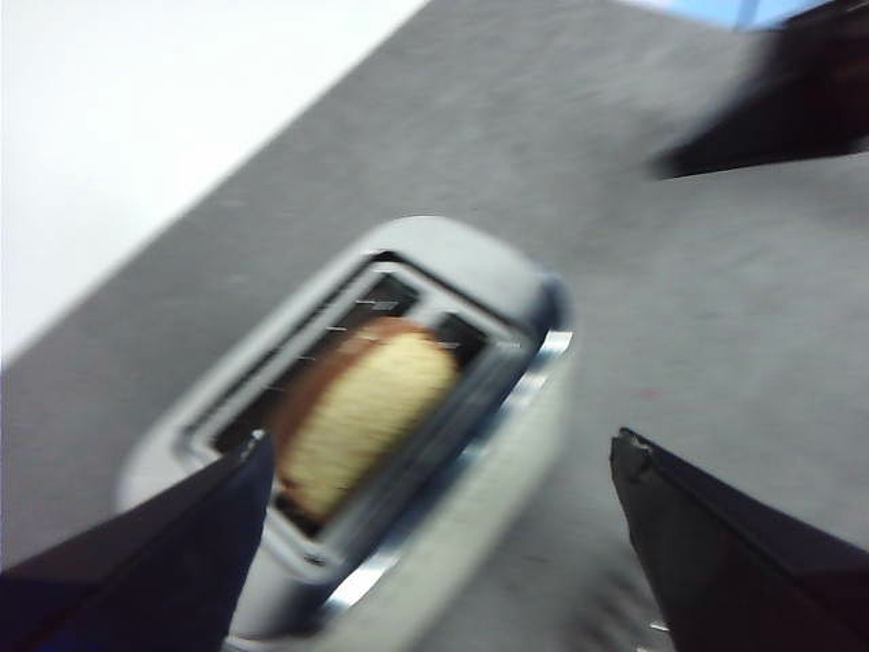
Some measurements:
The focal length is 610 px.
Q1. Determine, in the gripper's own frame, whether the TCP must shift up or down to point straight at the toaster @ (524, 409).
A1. down

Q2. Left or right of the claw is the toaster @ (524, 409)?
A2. right

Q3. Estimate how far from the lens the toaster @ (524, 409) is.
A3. 33.0 cm

